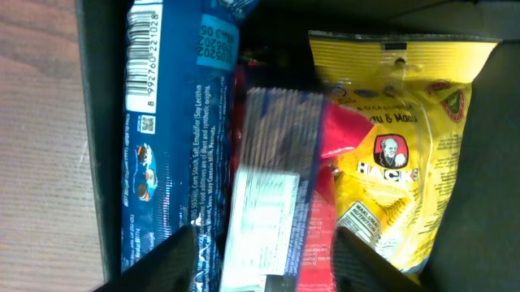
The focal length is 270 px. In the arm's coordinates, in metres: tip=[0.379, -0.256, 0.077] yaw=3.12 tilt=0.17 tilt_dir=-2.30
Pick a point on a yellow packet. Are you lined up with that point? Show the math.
Yellow packet: pixel (400, 78)
Where the gripper would land: (259, 239)
Error right in the image ≈ 0.078 m
Error up in the image ≈ 0.053 m
Image right, in the arm's axes = (cos(yaw), sin(yaw)) = (cos(3.12), sin(3.12)) = (-1.000, 0.022)
Image up, in the arm's axes = (-sin(yaw), cos(yaw)) = (-0.022, -1.000)
Move = error right × image right + error up × image up = 0.078 × (-1.000, 0.022) + 0.053 × (-0.022, -1.000) = (-0.079, -0.051) m
Target = tip + move = (0.379, -0.256) + (-0.079, -0.051) = (0.300, -0.307) m
Length of the move = √((-0.079)² + (-0.051)²) = 0.094 m
Lined up (within 0.02 m)? 0.094 ≥ 0.02, so no
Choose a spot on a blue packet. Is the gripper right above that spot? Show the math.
Blue packet: pixel (181, 32)
Where the gripper would land: (259, 239)
Error right in the image ≈ -0.024 m
Error up in the image ≈ 0.070 m
Image right, in the arm's axes = (cos(yaw), sin(yaw)) = (cos(3.12), sin(3.12)) = (-1.000, 0.022)
Image up, in the arm's axes = (-sin(yaw), cos(yaw)) = (-0.022, -1.000)
Move = error right × image right + error up × image up = -0.024 × (-1.000, 0.022) + 0.070 × (-0.022, -1.000) = (0.022, -0.071) m
Target = tip + move = (0.379, -0.256) + (0.022, -0.071) = (0.401, -0.327) m
Length of the move = √(0.022² + (-0.071)²) = 0.074 m
Lined up (within 0.02 m)? 0.074 ≥ 0.02, so no
